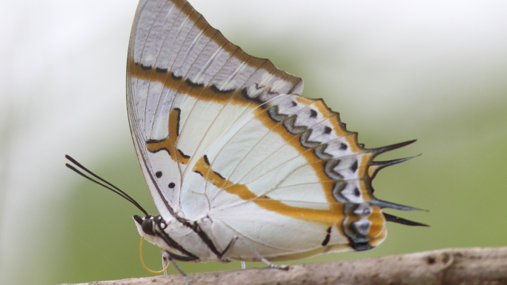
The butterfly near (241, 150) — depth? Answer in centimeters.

14.0

